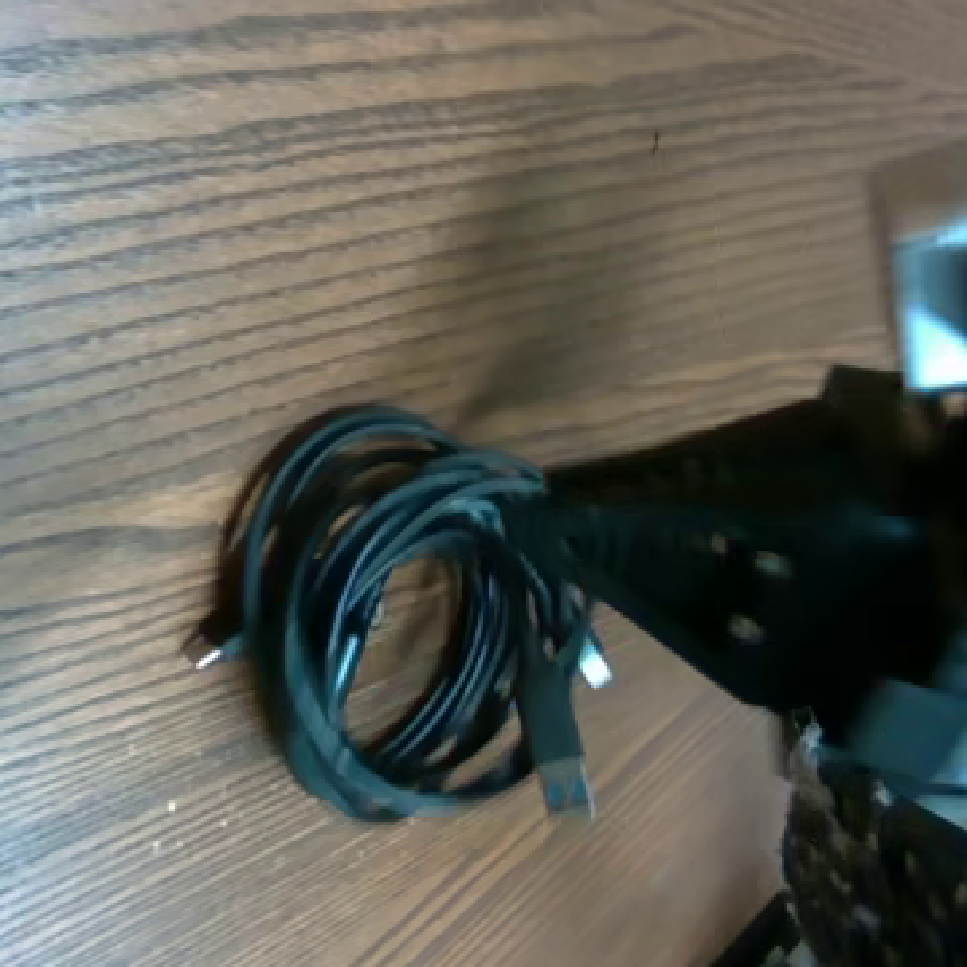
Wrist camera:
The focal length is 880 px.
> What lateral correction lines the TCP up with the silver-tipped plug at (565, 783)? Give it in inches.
Right: 2.4 in
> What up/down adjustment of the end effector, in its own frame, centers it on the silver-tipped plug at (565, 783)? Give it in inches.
Down: 5.2 in
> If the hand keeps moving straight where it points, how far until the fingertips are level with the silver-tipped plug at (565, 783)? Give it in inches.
5.3 in
